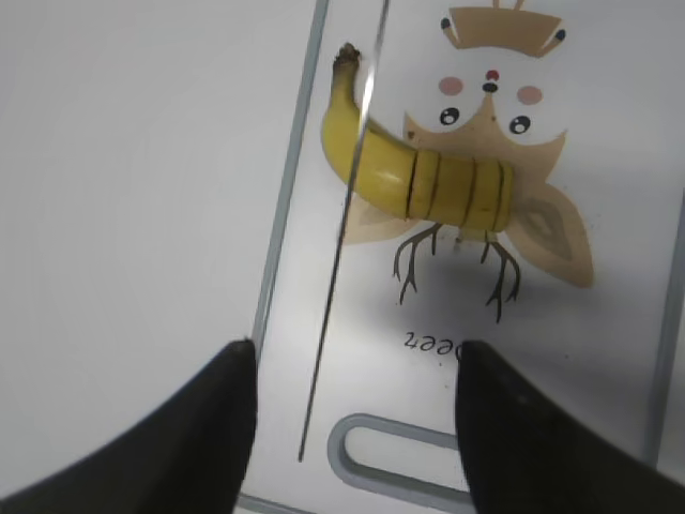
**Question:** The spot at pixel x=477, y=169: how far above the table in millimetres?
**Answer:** 32 mm.

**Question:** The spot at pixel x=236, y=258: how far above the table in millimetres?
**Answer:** 0 mm.

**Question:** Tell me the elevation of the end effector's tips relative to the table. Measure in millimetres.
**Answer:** 186 mm.

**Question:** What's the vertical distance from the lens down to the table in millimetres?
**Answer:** 306 mm.

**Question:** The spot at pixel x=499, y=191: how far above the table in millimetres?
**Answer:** 32 mm.

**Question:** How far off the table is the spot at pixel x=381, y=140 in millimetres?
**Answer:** 31 mm.

